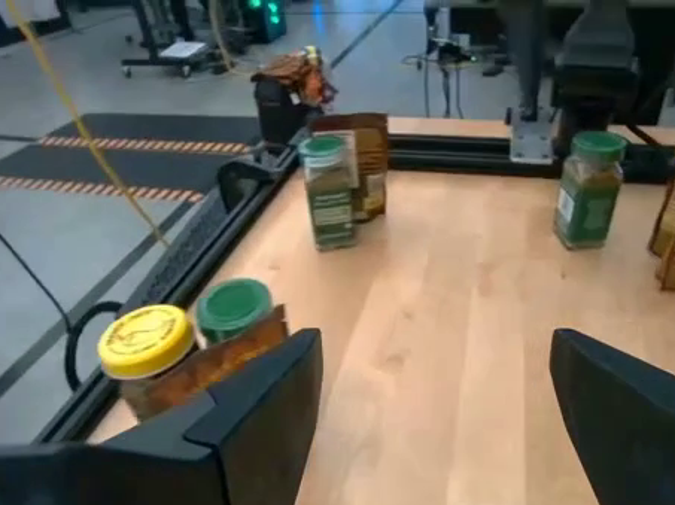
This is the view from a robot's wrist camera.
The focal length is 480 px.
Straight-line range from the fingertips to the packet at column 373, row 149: 40.7 cm.
